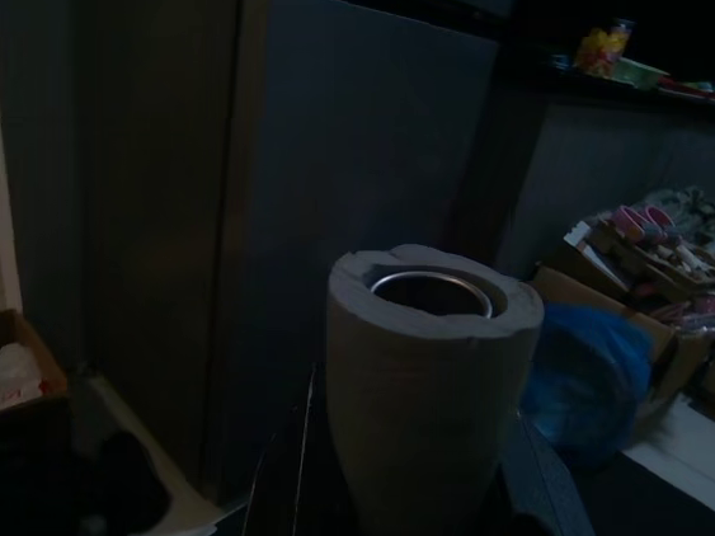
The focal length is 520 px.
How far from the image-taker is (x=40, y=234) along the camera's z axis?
946mm

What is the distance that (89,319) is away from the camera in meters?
1.070

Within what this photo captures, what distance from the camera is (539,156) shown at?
110.5cm

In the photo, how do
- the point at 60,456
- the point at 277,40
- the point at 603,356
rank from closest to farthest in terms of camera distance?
the point at 277,40, the point at 60,456, the point at 603,356

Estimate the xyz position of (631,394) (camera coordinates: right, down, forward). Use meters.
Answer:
(0.566, 0.260, 1.074)

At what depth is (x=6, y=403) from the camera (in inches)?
34.93

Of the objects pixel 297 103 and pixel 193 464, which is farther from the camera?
pixel 193 464

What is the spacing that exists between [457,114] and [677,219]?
1168 millimetres

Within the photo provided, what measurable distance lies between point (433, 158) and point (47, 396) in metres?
0.740

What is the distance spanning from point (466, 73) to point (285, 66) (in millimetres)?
396

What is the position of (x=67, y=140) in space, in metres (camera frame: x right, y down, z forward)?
(-0.522, -0.230, 0.910)

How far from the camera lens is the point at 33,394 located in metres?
0.897

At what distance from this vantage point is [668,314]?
119.7 cm

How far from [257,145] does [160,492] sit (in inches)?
25.46

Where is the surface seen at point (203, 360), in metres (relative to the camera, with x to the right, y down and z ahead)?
(-0.227, 0.136, 0.762)

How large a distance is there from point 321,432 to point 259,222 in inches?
22.56

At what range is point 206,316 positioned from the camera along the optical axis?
726 millimetres

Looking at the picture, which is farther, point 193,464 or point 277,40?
point 193,464

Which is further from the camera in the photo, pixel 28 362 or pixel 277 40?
pixel 28 362

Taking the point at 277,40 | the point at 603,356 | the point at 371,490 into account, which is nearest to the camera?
the point at 371,490

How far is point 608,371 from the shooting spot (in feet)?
3.582

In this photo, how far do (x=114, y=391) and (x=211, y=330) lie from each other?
0.485m

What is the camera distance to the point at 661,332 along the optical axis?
3.715ft
